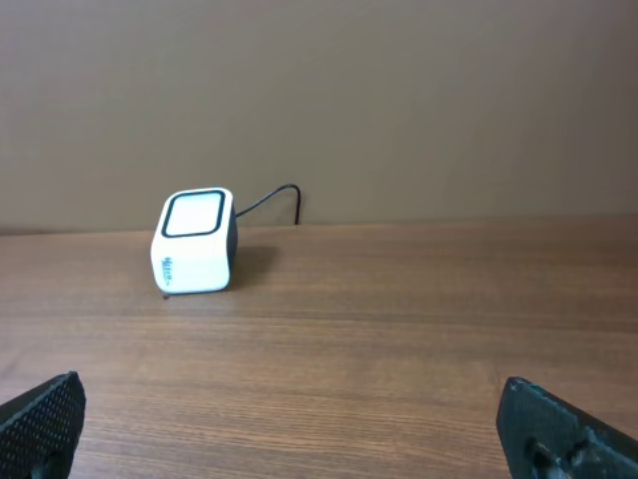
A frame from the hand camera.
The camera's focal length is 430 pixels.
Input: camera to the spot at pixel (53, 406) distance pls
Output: about 8.0 cm
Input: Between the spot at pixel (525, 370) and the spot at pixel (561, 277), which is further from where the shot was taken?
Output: the spot at pixel (561, 277)
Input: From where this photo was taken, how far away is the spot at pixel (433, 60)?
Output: about 52.1 cm
